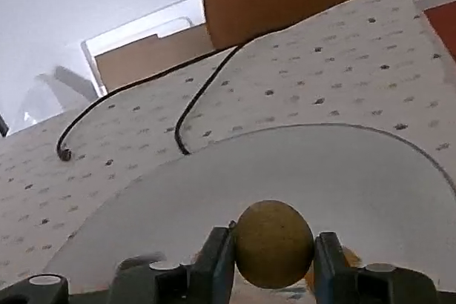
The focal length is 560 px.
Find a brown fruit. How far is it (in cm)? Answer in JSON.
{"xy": [276, 244], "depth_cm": 12.5}
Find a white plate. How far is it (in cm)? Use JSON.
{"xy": [366, 187], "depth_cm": 25.2}
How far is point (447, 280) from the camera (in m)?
0.172
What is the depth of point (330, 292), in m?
0.098
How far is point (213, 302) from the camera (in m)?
0.097
